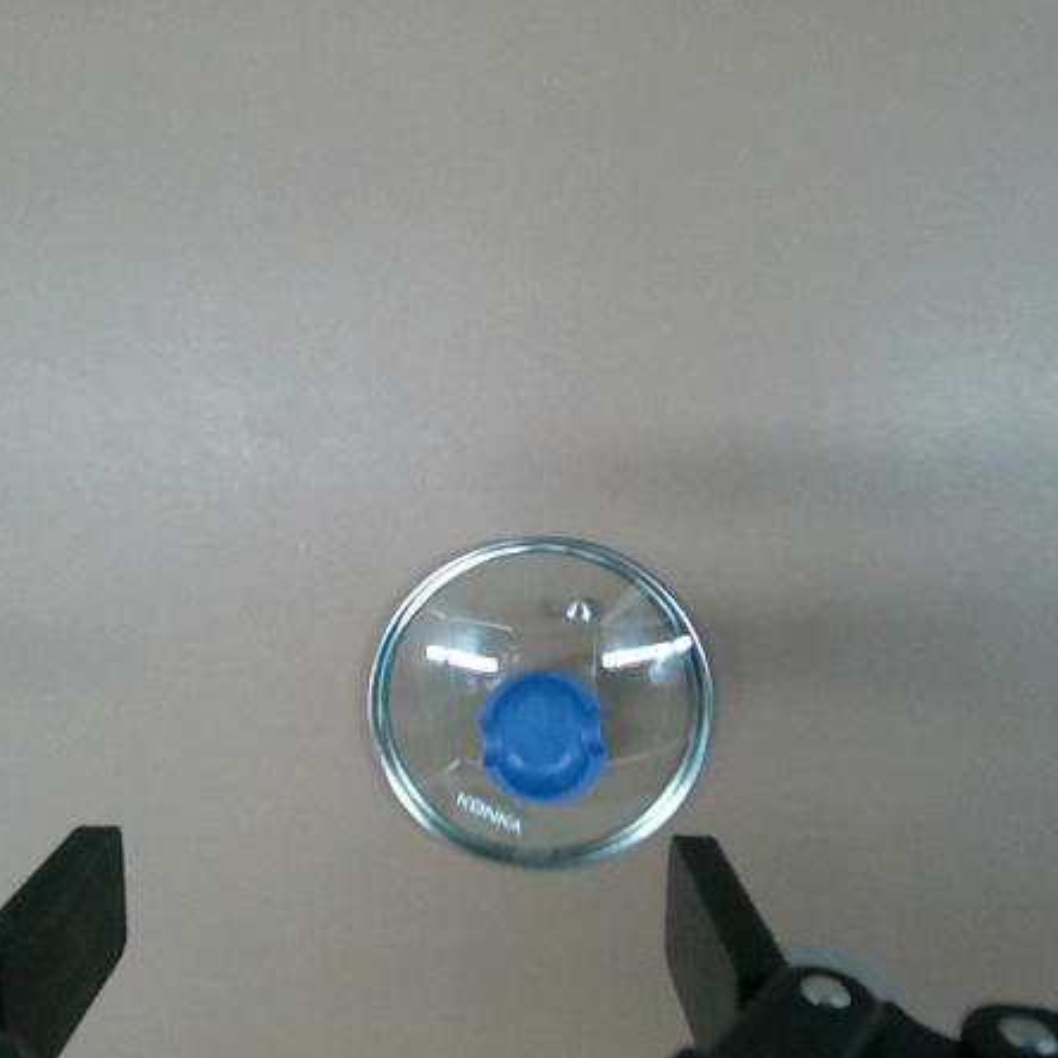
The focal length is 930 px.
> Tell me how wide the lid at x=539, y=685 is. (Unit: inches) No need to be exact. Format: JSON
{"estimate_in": 7}
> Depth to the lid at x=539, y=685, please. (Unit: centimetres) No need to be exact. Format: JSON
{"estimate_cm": 42}
